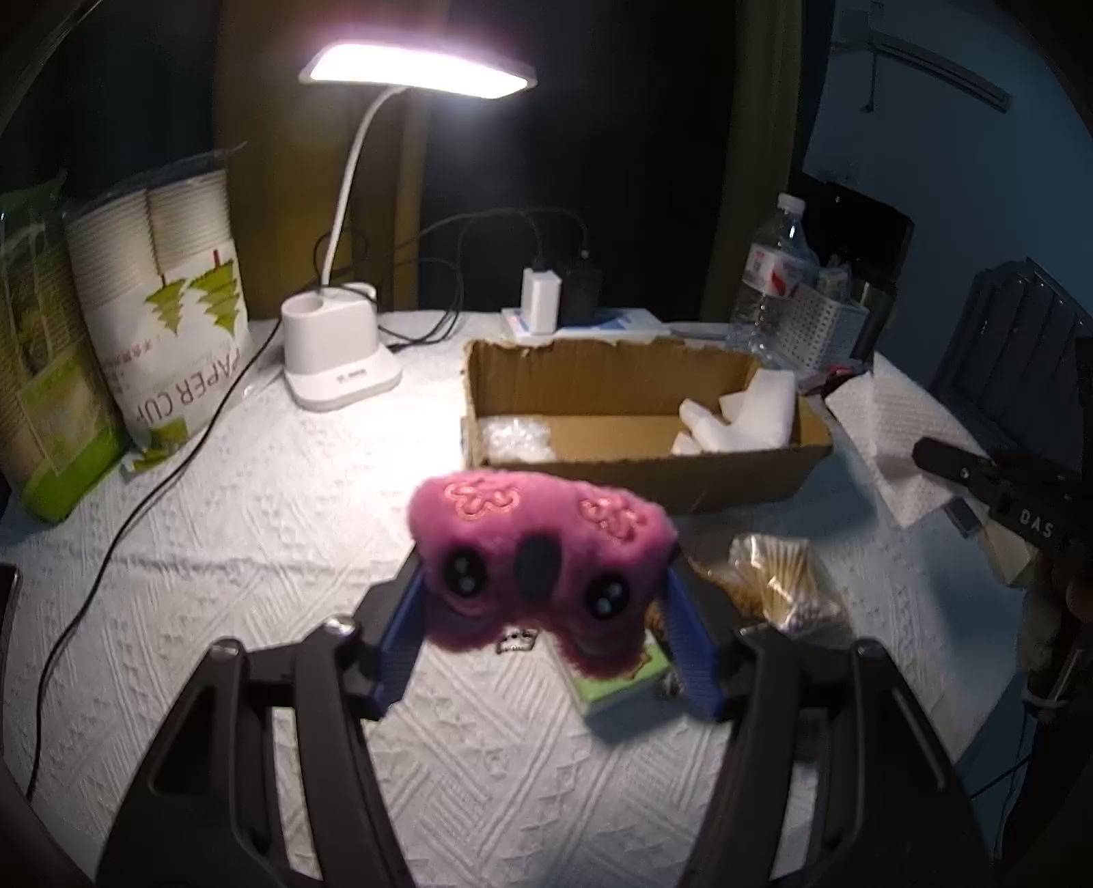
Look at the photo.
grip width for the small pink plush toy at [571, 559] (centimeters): 3.9
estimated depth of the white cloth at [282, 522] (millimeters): 225
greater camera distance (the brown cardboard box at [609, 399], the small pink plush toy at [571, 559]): brown cardboard box
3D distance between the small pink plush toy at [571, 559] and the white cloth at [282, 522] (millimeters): 216
